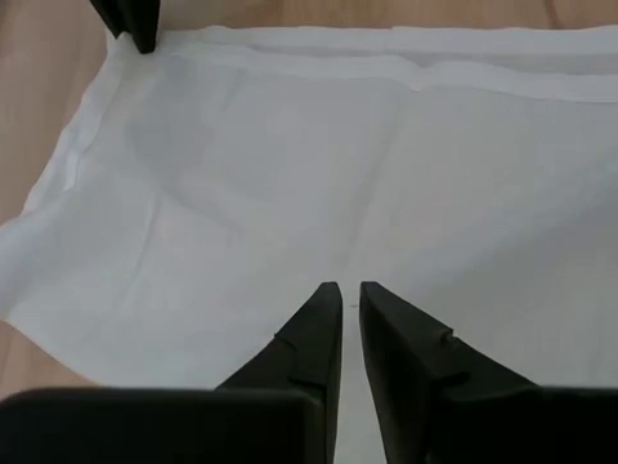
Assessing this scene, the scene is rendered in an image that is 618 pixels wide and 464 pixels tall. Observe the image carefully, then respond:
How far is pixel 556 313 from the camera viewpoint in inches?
6.18

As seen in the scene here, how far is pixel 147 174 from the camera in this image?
27.1cm

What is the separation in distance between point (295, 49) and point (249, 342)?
0.577ft

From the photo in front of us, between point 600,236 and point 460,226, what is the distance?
0.171ft

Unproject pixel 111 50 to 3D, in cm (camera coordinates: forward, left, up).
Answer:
(33.7, 16.0, 14.6)

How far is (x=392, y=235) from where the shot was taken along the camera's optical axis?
0.193 meters

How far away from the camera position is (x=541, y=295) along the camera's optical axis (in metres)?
0.161

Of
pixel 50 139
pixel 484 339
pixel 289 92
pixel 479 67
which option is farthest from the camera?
pixel 50 139

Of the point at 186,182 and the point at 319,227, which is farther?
the point at 186,182

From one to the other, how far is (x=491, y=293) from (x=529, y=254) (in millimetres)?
22

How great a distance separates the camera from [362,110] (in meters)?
0.223

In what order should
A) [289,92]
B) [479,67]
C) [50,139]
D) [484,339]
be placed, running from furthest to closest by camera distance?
[50,139]
[289,92]
[479,67]
[484,339]

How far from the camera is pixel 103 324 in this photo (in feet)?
0.796

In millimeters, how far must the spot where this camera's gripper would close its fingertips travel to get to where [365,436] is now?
87

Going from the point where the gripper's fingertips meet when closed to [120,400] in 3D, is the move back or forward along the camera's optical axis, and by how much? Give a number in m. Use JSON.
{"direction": "back", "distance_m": 0.074}

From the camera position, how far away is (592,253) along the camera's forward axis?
0.159m

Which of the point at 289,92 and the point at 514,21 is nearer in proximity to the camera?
the point at 514,21

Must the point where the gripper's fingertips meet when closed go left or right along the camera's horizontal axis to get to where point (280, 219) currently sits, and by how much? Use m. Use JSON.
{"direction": "left", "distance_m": 0.026}

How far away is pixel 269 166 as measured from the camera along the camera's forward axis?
0.234 meters

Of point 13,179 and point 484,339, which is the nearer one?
point 484,339

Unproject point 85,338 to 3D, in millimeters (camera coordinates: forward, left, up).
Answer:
(244, 131, -63)

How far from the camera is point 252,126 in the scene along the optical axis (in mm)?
249

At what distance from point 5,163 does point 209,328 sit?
0.259 metres

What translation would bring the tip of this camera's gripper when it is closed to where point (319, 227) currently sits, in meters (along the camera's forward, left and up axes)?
(0.100, 0.005, 0.023)

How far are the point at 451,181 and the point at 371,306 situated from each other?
11.9cm

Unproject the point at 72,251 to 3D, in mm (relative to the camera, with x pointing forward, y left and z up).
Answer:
(274, 156, -13)

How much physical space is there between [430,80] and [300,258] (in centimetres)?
11.2
